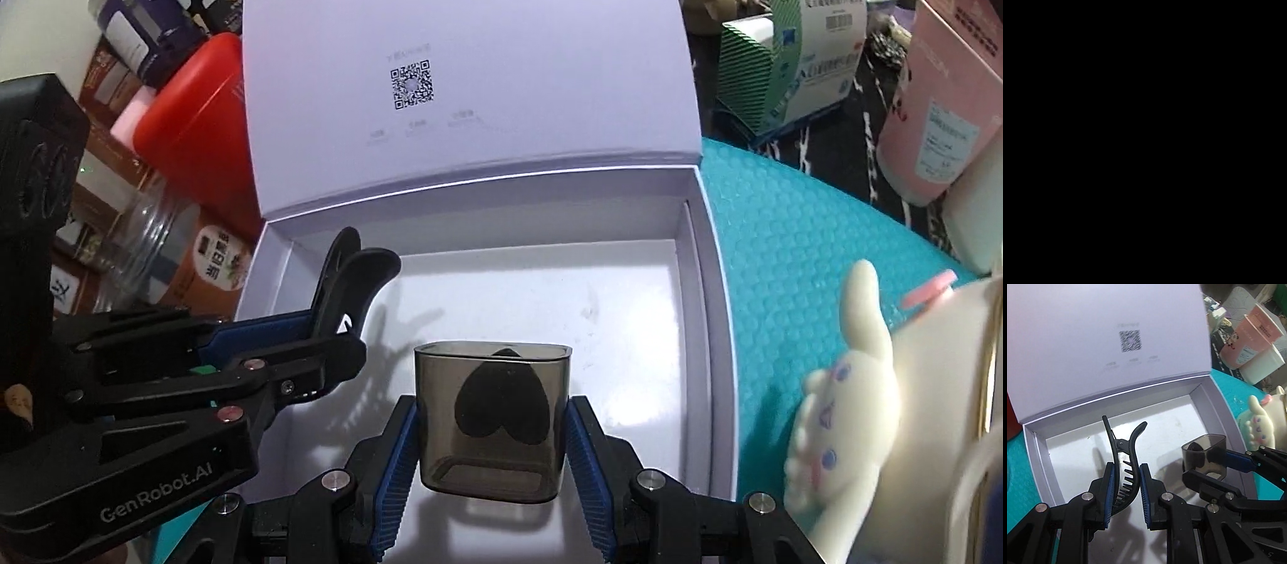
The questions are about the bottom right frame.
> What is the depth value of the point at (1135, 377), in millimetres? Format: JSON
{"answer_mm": 132}
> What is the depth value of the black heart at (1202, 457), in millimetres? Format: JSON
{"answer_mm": 127}
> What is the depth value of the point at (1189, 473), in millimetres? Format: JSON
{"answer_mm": 120}
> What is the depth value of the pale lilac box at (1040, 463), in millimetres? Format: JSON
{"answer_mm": 110}
